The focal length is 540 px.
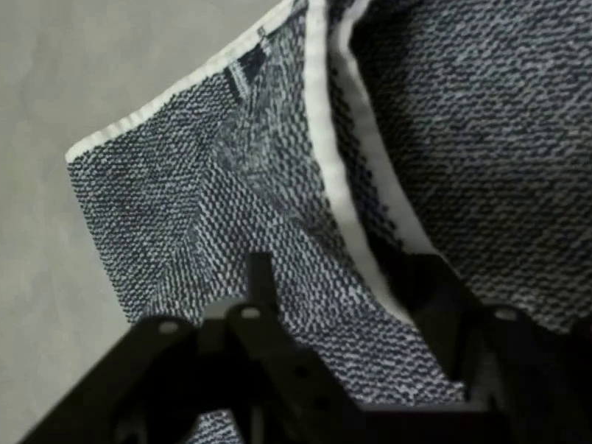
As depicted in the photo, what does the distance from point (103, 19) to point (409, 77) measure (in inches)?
7.90

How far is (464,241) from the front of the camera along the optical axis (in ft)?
0.64

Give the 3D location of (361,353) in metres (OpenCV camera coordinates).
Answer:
(0.025, 0.051, 0.210)

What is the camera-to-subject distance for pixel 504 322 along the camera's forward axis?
0.13 m

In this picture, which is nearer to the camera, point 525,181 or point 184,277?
point 525,181

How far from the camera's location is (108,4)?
12.23 inches

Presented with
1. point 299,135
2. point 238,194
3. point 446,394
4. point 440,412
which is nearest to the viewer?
point 440,412

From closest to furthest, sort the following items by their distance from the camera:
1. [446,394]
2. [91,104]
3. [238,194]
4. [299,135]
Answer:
[299,135] < [446,394] < [238,194] < [91,104]

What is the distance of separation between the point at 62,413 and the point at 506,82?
0.561 feet

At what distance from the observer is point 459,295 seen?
5.57 inches

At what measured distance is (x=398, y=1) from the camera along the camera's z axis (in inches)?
7.80

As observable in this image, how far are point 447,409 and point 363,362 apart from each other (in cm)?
11.3

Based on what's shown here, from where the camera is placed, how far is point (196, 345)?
117mm

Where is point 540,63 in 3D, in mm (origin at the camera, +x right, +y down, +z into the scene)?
(80, -53, 188)

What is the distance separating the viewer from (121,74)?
0.31 meters

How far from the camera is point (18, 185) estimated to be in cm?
33.6

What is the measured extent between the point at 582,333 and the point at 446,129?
0.10 m

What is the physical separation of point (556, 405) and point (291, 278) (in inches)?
5.23

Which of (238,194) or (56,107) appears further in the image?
(56,107)

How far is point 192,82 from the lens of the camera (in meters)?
0.25

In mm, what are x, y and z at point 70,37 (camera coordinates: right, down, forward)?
(-138, -113, 321)

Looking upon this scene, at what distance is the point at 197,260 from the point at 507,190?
0.13 m

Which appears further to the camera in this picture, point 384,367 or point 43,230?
point 43,230
